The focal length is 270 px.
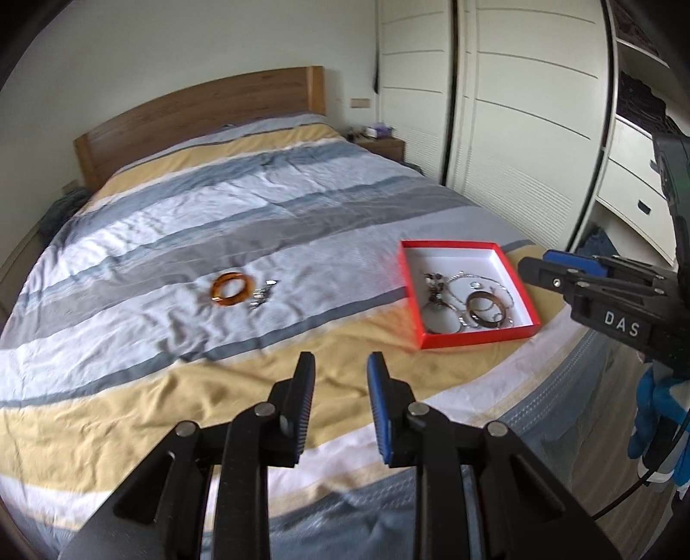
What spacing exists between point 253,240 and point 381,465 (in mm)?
497

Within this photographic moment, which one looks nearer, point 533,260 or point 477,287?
point 533,260

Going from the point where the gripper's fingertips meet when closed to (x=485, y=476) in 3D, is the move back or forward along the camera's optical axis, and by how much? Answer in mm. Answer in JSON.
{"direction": "back", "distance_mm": 81}

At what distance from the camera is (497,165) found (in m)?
1.119

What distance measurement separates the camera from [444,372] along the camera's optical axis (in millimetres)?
320

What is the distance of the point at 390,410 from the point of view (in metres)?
0.079

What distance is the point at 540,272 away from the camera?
0.451ft

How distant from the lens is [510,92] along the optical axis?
0.816 meters

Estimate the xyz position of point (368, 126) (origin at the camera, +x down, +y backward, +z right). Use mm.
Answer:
(-1312, -1831, 220)

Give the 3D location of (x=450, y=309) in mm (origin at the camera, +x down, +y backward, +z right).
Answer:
(32, -401, 176)

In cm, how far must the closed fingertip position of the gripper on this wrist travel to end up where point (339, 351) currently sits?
22.5

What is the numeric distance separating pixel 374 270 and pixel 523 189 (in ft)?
3.667

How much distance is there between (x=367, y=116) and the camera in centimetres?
186.1

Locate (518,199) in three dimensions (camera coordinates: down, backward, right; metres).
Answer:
(-0.462, -1.075, 0.903)

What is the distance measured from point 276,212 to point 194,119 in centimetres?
138.2

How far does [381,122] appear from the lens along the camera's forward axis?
186.6 centimetres

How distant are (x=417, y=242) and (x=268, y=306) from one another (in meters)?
0.287

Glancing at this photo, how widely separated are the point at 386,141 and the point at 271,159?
1006 mm

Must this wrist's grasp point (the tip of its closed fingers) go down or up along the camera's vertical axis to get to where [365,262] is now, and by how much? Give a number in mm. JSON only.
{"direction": "up", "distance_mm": 83}

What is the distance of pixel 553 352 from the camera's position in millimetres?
314

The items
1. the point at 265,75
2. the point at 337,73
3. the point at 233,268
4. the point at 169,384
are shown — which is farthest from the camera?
the point at 337,73

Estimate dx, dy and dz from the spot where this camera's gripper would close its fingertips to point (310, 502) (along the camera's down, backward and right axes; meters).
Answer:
(0.173, -0.065, -0.030)

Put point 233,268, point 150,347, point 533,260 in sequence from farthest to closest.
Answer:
1. point 233,268
2. point 150,347
3. point 533,260

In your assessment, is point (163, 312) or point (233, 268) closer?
point (163, 312)

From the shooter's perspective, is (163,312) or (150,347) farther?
(163,312)

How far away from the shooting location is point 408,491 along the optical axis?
0.684 ft

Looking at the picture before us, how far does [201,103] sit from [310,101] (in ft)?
2.537
